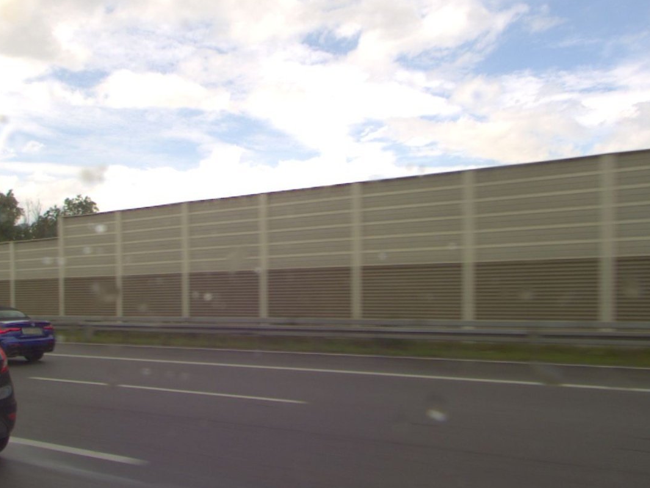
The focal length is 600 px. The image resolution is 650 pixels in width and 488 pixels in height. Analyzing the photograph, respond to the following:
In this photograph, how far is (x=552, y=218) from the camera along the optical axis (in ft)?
66.9

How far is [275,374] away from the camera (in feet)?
39.4

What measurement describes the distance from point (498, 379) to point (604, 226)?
10114mm

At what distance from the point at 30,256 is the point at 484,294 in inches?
916

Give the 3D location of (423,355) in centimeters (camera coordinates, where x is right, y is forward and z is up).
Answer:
(270, 1717, -303)

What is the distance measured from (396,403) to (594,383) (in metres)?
4.53

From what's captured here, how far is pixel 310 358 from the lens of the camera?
1513cm

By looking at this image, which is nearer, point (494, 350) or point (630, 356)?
point (630, 356)

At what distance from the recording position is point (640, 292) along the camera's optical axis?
19.1 metres

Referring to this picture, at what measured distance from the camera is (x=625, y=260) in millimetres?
19312

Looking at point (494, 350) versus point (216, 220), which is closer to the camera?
point (494, 350)

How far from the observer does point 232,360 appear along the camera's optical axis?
14.6 meters

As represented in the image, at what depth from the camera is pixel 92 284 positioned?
2823 cm

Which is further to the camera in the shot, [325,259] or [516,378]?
[325,259]

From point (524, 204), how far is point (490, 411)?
13.4 metres

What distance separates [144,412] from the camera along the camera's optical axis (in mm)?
7597

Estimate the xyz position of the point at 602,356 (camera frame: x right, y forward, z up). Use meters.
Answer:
(7.26, 16.93, -2.91)

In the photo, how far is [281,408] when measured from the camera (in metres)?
8.17

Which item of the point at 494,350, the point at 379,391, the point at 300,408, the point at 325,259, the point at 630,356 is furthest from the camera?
the point at 325,259

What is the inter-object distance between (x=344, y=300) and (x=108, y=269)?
12449mm

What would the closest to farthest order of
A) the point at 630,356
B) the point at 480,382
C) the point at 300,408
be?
1. the point at 300,408
2. the point at 480,382
3. the point at 630,356

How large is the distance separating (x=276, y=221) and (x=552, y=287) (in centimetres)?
1028

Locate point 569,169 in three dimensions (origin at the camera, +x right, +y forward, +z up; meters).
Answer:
(7.51, 20.25, 2.17)
